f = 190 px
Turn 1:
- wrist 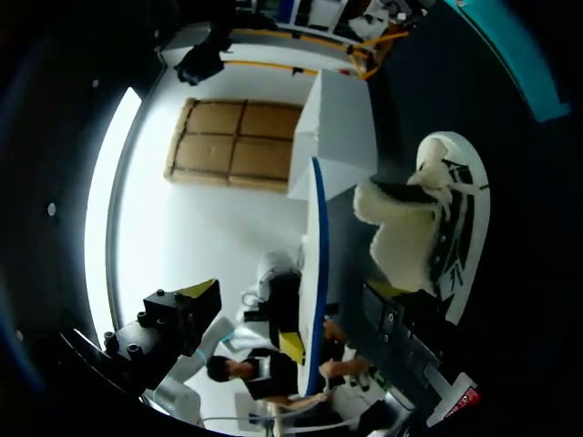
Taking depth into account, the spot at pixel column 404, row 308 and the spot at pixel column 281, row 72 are 2.17 metres apart.
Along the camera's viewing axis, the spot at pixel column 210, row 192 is 1.48 metres out.
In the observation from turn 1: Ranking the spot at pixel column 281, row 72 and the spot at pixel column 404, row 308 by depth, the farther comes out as the spot at pixel column 281, row 72.
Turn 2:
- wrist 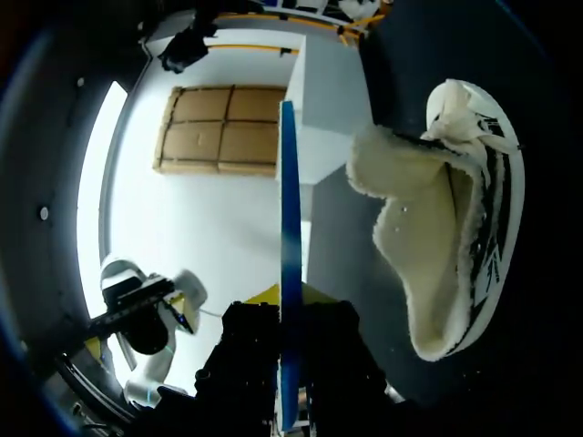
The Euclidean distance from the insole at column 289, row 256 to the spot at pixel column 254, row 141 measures 1.42 metres.
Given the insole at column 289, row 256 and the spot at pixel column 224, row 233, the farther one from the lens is the spot at pixel column 224, row 233.
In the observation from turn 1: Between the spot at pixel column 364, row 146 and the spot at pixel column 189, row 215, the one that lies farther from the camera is the spot at pixel column 189, row 215.
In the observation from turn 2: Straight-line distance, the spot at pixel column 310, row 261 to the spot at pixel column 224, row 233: 0.95 metres.
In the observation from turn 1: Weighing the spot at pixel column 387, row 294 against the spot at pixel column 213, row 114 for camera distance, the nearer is the spot at pixel column 387, row 294.
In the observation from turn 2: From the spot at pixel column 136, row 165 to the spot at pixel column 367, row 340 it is 1.95 metres.
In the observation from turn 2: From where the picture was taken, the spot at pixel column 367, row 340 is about 0.27 metres away.
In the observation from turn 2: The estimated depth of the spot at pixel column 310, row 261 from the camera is 0.68 metres.
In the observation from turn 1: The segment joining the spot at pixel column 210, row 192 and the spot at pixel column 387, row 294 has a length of 1.59 metres.
